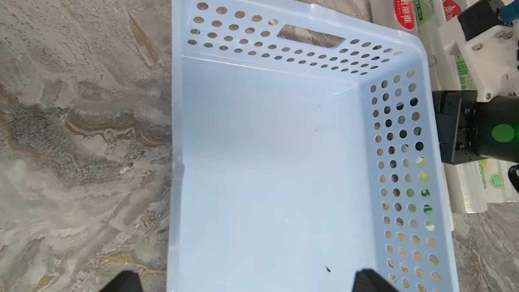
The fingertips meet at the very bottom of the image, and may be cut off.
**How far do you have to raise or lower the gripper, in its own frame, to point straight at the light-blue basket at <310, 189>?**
down: 7.3 centimeters

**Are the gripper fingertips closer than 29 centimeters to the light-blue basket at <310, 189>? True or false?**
true

